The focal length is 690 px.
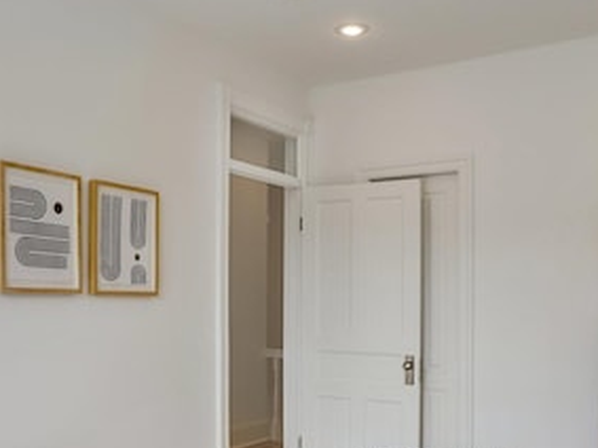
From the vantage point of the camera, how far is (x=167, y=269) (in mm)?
3418

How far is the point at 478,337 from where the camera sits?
150 inches

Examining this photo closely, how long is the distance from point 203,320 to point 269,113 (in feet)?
4.36

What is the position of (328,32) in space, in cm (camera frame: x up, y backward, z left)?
(96, -367, -15)

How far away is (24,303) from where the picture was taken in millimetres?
2727

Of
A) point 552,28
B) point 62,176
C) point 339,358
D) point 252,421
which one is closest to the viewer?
point 62,176

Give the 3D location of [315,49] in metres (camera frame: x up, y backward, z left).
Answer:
(0.93, -3.91, -0.09)

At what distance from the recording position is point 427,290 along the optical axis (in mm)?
4128

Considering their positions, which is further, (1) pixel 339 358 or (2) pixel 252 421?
(2) pixel 252 421

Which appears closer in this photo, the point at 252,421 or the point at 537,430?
the point at 537,430

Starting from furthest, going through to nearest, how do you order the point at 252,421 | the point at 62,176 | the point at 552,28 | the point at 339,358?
the point at 252,421
the point at 339,358
the point at 552,28
the point at 62,176

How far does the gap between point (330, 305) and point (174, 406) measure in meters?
1.28

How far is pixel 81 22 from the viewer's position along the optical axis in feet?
10.1

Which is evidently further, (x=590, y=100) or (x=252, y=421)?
(x=252, y=421)

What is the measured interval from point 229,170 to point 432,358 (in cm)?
161

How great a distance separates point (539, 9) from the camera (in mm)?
3348

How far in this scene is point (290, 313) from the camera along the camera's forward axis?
174 inches

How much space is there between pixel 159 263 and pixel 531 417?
210 centimetres

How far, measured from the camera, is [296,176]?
4.50 metres

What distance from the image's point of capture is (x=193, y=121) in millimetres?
3639

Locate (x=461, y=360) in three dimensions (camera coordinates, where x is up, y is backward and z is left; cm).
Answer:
(-78, -386, -92)

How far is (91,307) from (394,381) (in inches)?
72.3

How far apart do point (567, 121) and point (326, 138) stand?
1.47 m
